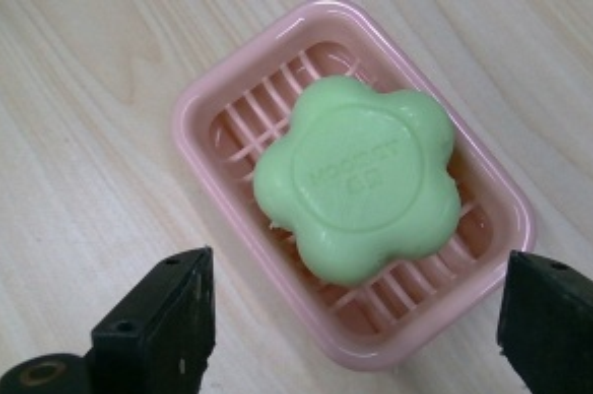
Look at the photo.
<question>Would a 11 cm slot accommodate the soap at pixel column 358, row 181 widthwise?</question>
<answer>Yes.</answer>
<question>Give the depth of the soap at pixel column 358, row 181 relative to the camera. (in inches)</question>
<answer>Around 5.1 in.</answer>
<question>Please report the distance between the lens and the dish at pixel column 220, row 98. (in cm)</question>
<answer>Around 16.2 cm.</answer>
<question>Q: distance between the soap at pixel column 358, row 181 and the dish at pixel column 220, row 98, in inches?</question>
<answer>Around 2.7 in.</answer>
